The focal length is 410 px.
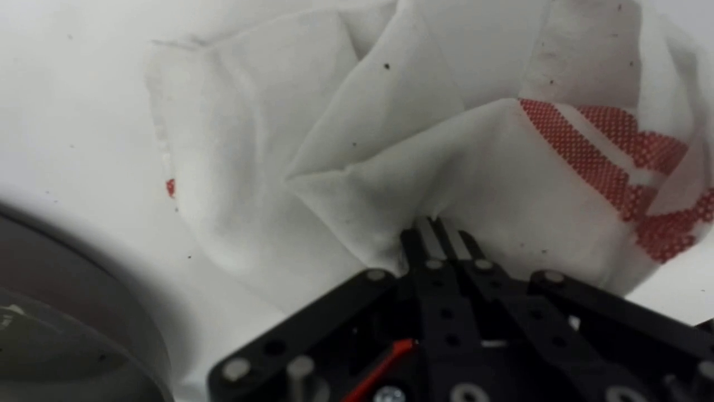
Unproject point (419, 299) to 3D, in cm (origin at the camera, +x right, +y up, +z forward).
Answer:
(1.6, -2.6, 10.8)

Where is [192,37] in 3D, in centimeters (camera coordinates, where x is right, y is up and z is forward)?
(-6.5, 6.5, 16.2)

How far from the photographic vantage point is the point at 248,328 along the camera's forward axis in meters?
0.308

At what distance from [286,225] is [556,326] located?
116mm

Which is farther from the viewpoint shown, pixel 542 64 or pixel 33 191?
pixel 33 191

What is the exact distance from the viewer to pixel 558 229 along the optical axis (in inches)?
6.56

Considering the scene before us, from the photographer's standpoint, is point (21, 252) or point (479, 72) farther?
point (21, 252)

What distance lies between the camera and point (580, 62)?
0.160 m

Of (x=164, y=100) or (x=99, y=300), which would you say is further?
(x=99, y=300)

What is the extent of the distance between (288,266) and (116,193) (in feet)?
0.354

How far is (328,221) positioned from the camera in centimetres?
16.9

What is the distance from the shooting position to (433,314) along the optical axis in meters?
0.098

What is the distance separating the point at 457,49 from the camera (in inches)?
6.37

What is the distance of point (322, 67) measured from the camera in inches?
6.47

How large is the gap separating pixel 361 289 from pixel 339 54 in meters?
0.096

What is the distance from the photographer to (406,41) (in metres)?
0.156
